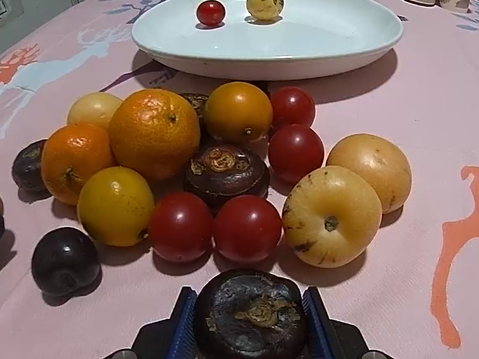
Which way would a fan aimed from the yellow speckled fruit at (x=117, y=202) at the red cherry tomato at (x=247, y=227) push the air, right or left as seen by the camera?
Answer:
right
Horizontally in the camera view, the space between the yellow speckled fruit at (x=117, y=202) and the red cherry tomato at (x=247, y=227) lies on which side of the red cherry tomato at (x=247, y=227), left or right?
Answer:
left
